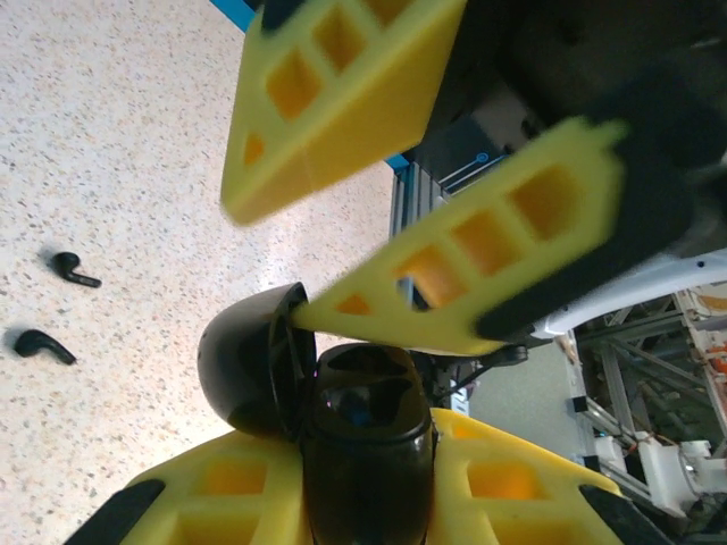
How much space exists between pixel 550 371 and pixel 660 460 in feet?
1.254

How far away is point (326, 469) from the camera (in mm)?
62

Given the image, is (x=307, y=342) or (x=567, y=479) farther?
(x=307, y=342)

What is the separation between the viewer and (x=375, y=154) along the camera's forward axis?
112 mm

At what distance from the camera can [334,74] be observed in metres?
0.080

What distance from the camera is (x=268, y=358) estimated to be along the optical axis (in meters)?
0.063

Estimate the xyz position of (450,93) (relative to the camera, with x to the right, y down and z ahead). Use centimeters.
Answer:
(2.1, -4.4, 10.8)

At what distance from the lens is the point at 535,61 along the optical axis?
0.101 m

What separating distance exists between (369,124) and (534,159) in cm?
3.7

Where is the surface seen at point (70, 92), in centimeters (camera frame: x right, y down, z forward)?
(-22.1, -13.6, 33.1)

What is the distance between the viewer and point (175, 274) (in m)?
0.341

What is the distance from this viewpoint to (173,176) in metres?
0.372

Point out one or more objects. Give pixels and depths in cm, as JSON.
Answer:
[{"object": "black charging case", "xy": [367, 454], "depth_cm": 6.0}]

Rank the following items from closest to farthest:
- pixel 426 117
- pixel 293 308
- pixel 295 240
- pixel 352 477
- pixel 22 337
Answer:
pixel 352 477, pixel 293 308, pixel 426 117, pixel 22 337, pixel 295 240

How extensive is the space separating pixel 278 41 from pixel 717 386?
3295 millimetres

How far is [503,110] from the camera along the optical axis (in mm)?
120

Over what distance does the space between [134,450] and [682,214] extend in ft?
1.019

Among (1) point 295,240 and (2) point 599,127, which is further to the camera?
(1) point 295,240
